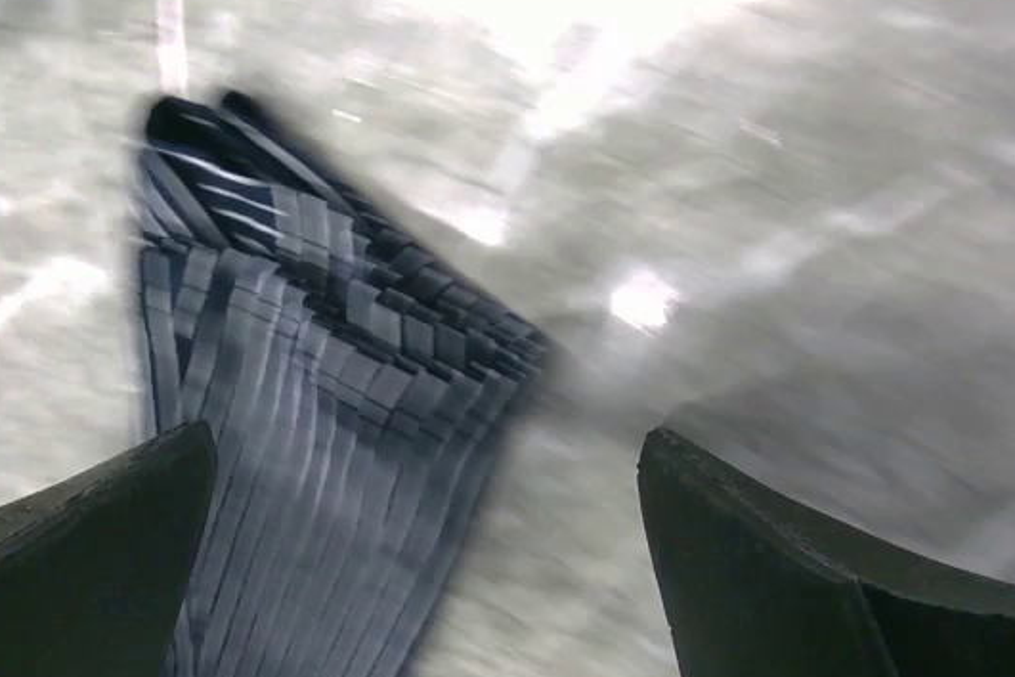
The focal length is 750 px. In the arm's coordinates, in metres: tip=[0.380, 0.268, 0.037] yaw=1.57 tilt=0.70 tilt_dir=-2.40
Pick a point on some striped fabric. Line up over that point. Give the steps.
Striped fabric: at (354, 377)
Spot straight below the gripper: (468, 406)
Error right in the image ≈ -0.029 m
Error up in the image ≈ 0.002 m
Image right, in the arm's axes = (cos(yaw), sin(yaw)) = (cos(1.57), sin(1.57)) = (0.001, 1.000)
Image up, in the arm's axes = (-sin(yaw), cos(yaw)) = (-1.000, 0.001)
Move = error right * image right + error up * image up = -0.029 * (0.001, 1.000) + 0.002 * (-1.000, 0.001) = (-0.002, -0.029) m
New position = tip + move = (0.380, 0.268) + (-0.002, -0.029) = (0.378, 0.239) m
Length of the move = sqrt((-0.002)^2 + (-0.029)^2) = 0.029 m
Lined up before the move (within 0.02 m)? 0.029 >= 0.02, so no
